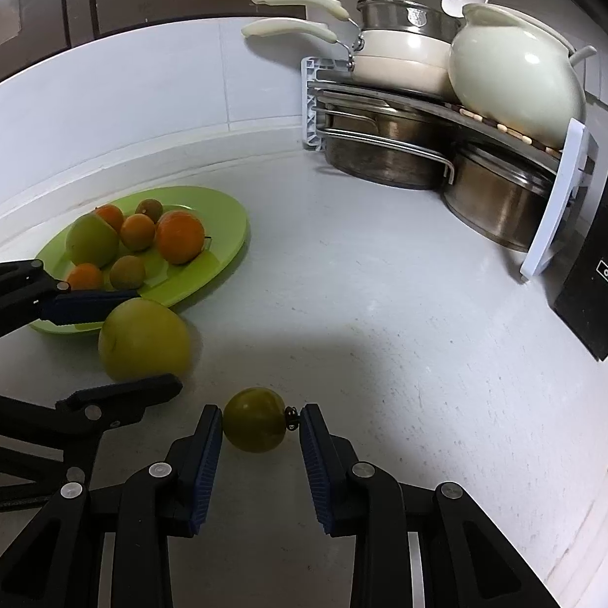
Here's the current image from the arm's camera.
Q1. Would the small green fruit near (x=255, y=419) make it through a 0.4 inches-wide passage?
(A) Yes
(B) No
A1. (B)

